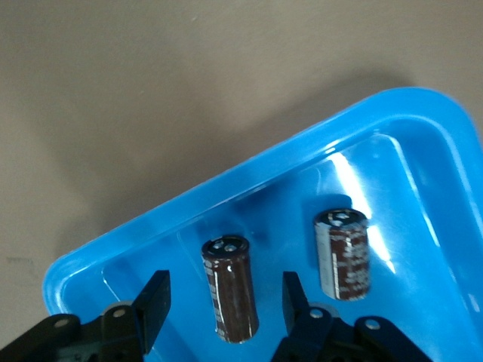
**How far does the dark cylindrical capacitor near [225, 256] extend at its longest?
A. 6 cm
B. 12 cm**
A

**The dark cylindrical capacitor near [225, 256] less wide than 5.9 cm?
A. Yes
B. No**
A

